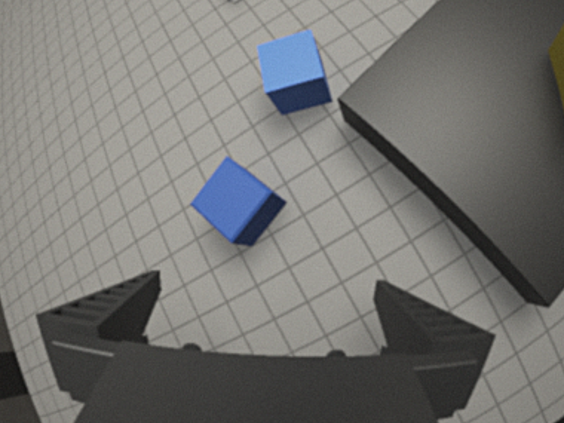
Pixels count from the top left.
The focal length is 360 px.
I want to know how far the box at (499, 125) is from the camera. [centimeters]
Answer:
14.2 cm
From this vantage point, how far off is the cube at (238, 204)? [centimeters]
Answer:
17.0 cm
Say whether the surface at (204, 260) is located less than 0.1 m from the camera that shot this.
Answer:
No
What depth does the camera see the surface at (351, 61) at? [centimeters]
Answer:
19.7 cm
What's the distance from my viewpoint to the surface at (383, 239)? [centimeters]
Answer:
17.9 cm
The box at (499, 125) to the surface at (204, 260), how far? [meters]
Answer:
0.171 m
